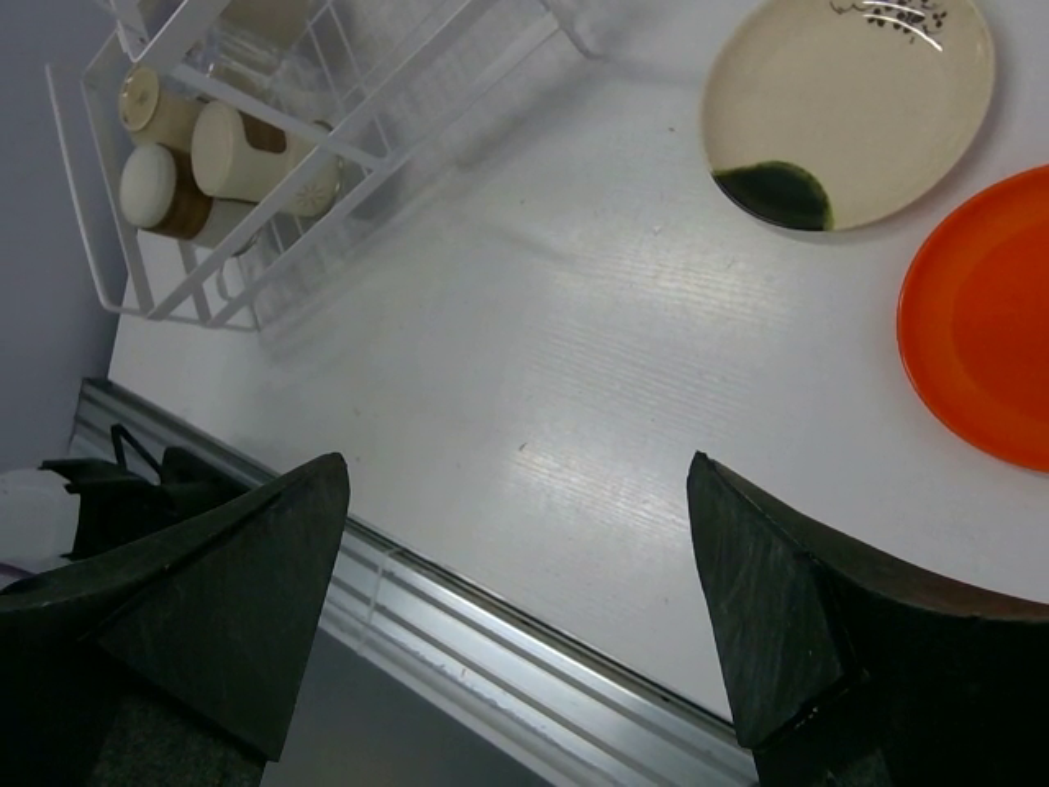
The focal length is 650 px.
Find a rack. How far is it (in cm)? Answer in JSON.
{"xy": [345, 81], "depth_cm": 56.7}
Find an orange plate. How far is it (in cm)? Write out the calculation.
Location: (974, 299)
Endpoints: (972, 199), (972, 443)
Size in the image = 443 − 199 = 244 px
Real size ≈ 12.5 cm
Depth = focal length × real size / size in the image = 650 × 12.5 / 244 = 33.3 cm
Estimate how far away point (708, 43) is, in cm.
41.2
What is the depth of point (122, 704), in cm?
7.0
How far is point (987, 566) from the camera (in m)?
0.329
